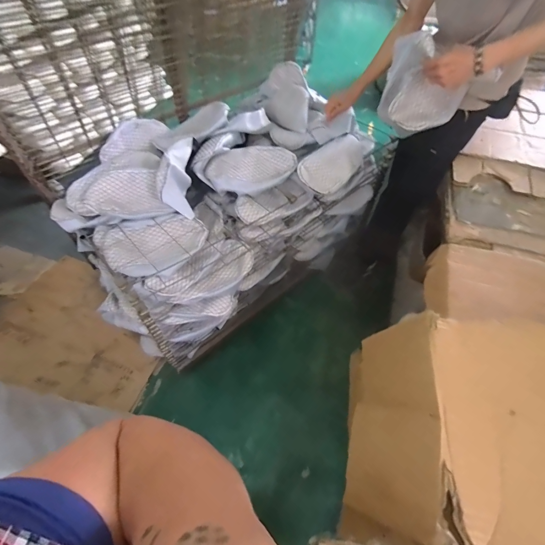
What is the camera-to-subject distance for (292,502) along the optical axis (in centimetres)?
109.9

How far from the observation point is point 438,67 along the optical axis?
0.77 metres

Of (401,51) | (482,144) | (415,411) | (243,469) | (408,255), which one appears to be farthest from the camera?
(408,255)

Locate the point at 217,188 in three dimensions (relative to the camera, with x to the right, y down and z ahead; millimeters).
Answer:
(-183, -278, 1052)

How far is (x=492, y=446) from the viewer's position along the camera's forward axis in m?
0.60

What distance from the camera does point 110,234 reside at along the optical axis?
3.081 feet

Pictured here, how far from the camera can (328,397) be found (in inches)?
49.50

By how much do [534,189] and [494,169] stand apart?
0.13 metres

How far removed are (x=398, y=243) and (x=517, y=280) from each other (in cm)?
72.8

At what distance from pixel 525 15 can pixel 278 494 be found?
1.55 metres

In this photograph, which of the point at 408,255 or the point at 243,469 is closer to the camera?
the point at 243,469

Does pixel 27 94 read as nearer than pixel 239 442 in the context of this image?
Yes

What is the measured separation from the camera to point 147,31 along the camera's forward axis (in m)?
0.99

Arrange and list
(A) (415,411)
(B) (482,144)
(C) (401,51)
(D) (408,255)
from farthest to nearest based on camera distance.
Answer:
(D) (408,255)
(B) (482,144)
(C) (401,51)
(A) (415,411)

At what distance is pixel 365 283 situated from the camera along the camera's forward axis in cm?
151.2

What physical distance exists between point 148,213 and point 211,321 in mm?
428

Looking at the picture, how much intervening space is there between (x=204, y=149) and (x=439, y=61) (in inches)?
27.56

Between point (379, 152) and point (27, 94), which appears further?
point (379, 152)

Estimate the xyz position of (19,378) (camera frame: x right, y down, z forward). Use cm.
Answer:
(-105.4, 44.3, 131.7)

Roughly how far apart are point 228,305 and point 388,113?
29.60 inches

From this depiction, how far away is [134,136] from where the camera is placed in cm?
112.0

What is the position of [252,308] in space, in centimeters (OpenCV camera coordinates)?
(-8.7, 15.6, 135.4)

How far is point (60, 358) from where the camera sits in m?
1.35
